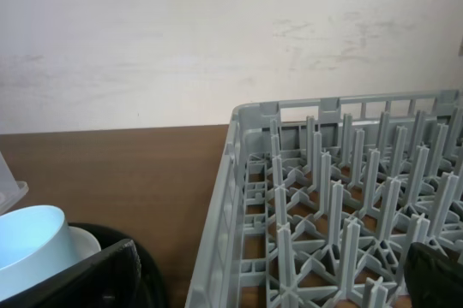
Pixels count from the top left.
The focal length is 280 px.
the blue cup at pixel (x=37, y=251) camera depth (centimeters):
21.1
gripper lateral delta to the blue cup at pixel (x=37, y=251) (centimeters):
left 17.9
